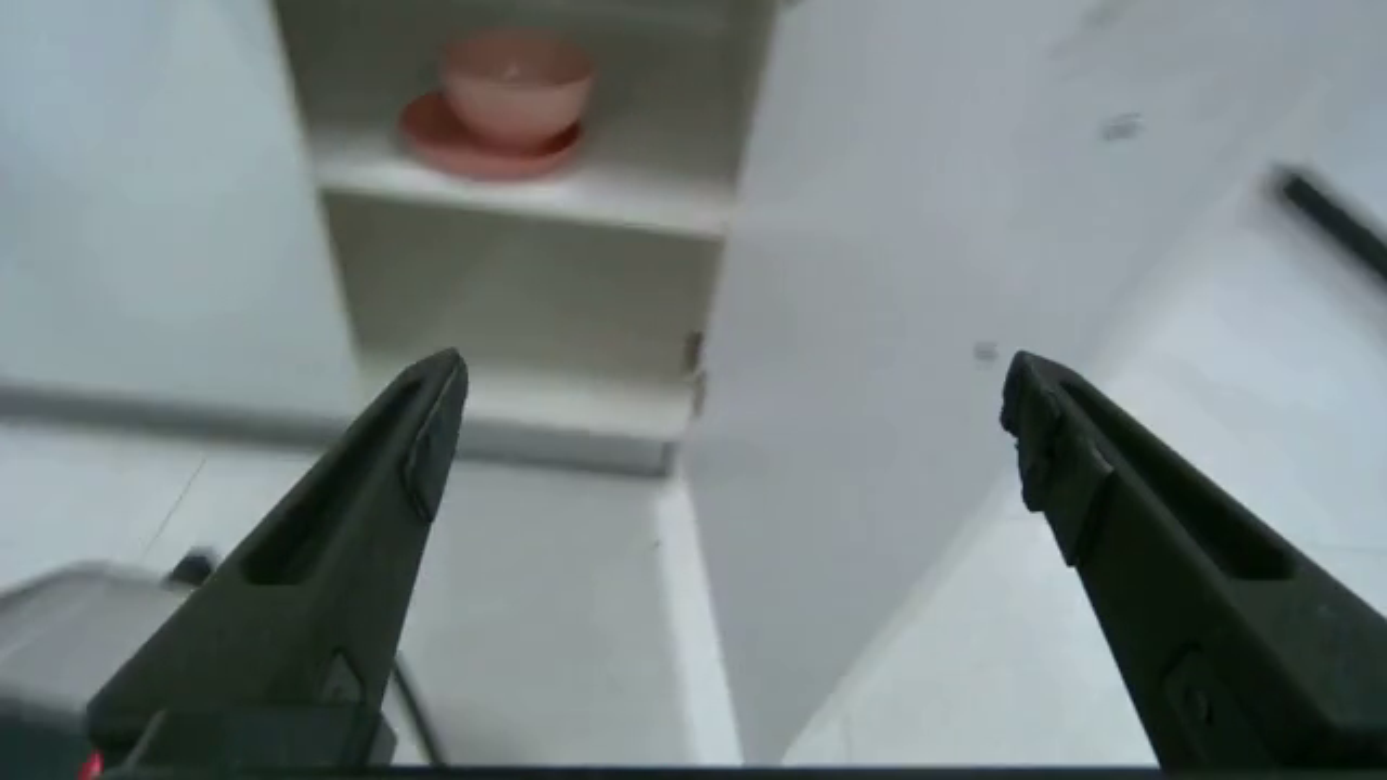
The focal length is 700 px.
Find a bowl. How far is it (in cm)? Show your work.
Pixel: (516, 100)
Endpoints: (442, 81), (586, 97)
Span in the image = sqrt((586 - 442)^2 + (97 - 81)^2) = 145 px
Real span: about 12.2 cm
Distance = focal length * real span / span in the image = 700 * 12.2 / 145 = 58.9 cm
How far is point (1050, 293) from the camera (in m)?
0.271
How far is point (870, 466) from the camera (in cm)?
41.8
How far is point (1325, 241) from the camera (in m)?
1.580
